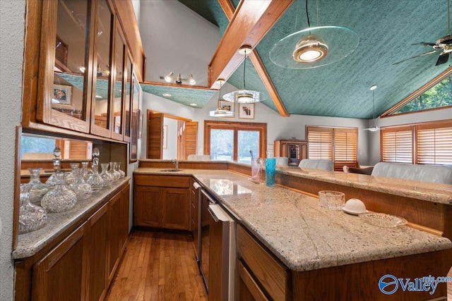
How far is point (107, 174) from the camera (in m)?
1.834
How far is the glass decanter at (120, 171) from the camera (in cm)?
221.7
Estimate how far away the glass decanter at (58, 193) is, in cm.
103.0
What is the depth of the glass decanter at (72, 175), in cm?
136.7
